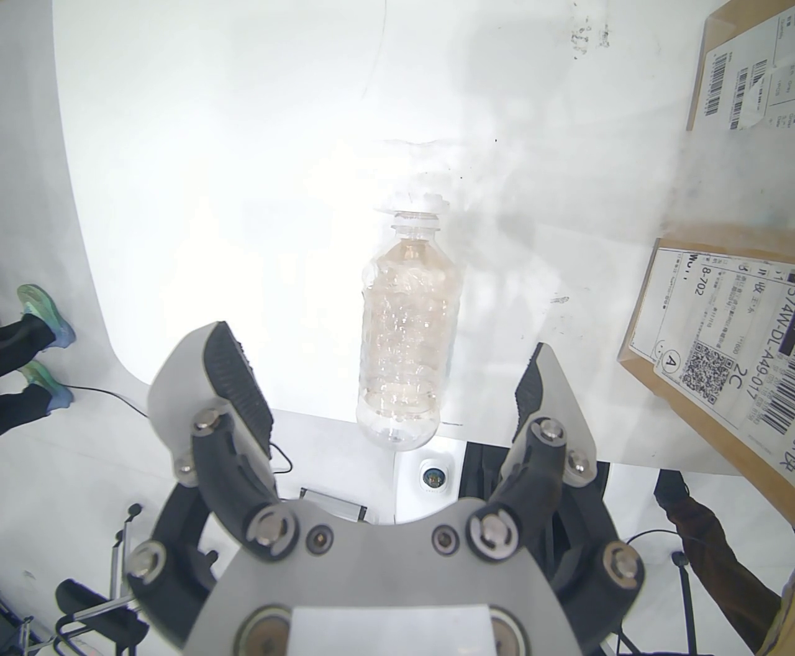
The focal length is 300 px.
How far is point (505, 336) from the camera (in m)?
0.242
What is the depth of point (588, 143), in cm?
18.5
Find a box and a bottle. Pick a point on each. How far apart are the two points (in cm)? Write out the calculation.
Box: pixel (710, 333), depth ~ 15.0 cm
Bottle: pixel (412, 286), depth ~ 18.1 cm
Offset across the image ~ 16.4 cm
Depth offset = 18.1 - 15.0 = 3.1 cm
Straight-line distance = sqrt(offset across the image**2 + depth offset**2) = sqrt(16.4**2 + 3.1**2) = 16.7 cm
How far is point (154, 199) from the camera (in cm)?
24.3
